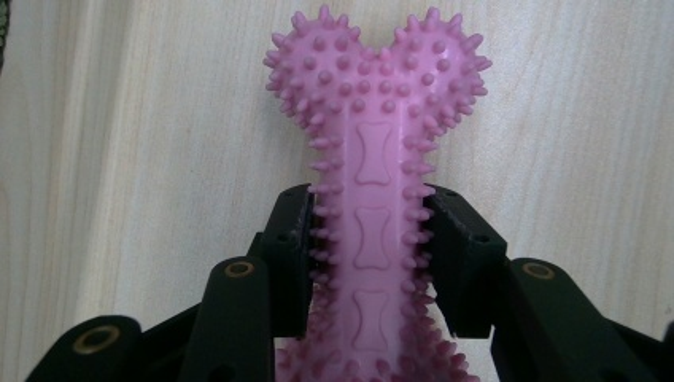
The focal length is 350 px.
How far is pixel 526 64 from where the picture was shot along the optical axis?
0.356ft

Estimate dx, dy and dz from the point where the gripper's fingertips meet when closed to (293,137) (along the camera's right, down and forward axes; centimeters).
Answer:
(-2.5, -2.4, 0.1)

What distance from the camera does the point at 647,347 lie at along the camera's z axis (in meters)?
0.058

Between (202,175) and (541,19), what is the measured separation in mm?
121

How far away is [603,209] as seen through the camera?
0.107 metres

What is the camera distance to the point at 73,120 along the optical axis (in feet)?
0.391

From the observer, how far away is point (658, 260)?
10.6 centimetres

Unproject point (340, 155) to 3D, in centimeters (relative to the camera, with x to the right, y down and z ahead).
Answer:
(0.1, -0.7, 7.3)

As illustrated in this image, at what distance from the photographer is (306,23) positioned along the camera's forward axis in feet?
0.241

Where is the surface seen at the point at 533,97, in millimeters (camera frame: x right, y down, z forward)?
(63, -29, 108)

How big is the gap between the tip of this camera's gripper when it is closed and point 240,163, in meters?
0.045

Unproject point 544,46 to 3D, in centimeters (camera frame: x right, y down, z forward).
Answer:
(6.6, -4.5, 10.8)

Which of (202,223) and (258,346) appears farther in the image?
(202,223)

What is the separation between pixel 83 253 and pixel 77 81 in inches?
2.36

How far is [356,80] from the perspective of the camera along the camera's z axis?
7.2cm

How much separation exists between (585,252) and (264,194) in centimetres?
10.4

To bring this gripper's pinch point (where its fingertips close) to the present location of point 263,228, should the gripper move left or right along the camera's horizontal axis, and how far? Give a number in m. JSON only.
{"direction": "left", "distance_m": 0.035}

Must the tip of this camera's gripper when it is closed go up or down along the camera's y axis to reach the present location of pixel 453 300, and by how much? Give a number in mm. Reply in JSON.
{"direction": "down", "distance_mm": 17}

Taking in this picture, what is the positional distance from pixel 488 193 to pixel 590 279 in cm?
4.2

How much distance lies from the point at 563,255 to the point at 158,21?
15.5cm

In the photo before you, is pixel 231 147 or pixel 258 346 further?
pixel 231 147

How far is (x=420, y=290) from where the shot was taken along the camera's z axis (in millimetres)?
75

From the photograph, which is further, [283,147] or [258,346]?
[283,147]

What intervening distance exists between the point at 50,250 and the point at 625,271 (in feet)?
0.628

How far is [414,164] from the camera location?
71mm
